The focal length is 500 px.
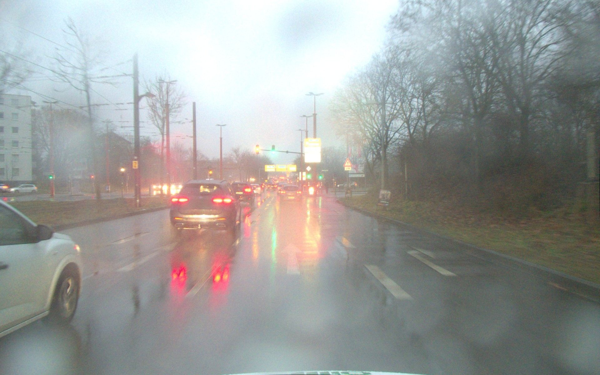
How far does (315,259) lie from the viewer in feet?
214

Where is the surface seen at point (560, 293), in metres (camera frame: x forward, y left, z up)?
(7.82, -3.96, -1.61)

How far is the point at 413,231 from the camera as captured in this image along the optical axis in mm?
18036

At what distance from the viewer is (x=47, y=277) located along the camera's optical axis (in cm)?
477

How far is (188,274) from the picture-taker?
13.3 metres

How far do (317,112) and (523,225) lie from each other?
5017 centimetres

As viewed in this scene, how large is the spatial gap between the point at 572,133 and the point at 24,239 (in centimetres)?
2468

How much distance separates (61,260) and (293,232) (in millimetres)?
60661

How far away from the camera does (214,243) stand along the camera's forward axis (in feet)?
44.3

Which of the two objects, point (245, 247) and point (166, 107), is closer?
point (245, 247)

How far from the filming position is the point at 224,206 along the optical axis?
13552 mm

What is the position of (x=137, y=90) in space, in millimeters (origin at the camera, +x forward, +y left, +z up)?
(28455, 9430, 5041)

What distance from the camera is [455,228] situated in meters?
16.9

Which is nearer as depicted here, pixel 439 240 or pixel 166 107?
pixel 439 240

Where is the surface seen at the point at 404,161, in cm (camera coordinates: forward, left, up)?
(3544, -702, 153)

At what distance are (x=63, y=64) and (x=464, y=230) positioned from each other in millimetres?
17552

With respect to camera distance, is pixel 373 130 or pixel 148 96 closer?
pixel 148 96

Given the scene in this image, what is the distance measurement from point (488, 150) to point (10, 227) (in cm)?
2633

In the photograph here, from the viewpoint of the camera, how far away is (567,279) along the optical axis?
329 inches

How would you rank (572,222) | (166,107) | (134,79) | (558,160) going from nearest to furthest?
(572,222)
(558,160)
(134,79)
(166,107)

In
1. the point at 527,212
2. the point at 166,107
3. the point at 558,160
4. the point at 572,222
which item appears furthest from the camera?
the point at 166,107

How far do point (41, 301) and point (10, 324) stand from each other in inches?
20.0

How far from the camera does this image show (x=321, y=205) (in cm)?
6539
